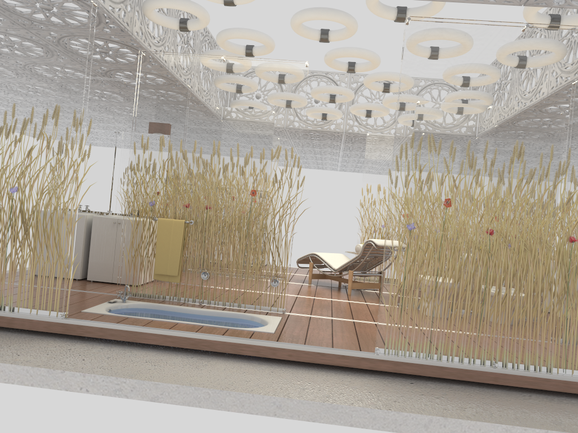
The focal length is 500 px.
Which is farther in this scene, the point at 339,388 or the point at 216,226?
the point at 216,226

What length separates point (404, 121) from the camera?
12.5 ft

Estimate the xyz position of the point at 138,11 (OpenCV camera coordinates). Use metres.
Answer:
(-1.66, -2.27, 5.54)

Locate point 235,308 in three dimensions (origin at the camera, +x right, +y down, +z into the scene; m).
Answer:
(-0.55, 0.95, 5.17)

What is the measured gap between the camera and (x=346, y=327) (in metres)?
4.76

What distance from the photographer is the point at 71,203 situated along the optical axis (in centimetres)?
403

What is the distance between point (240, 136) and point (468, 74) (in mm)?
2344

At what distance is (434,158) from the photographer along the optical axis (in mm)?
3800

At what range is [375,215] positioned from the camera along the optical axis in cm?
878

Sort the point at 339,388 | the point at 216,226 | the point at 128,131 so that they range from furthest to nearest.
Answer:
the point at 128,131 > the point at 216,226 > the point at 339,388

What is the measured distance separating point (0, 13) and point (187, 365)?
3.23m

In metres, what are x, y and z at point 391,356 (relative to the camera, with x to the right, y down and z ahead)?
(0.79, 1.07, 3.84)

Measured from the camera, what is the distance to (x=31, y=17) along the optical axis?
13.4 ft

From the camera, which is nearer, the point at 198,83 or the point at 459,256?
the point at 459,256

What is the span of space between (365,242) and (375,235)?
2048mm

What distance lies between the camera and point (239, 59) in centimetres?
520

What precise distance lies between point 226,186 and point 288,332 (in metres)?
1.71

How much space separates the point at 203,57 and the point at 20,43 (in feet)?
5.75

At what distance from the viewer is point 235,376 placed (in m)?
3.52

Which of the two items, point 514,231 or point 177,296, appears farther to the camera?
point 177,296

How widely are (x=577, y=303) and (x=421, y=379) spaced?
1278mm

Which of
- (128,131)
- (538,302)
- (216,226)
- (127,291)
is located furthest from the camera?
(128,131)

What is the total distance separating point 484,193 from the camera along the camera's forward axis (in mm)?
3766
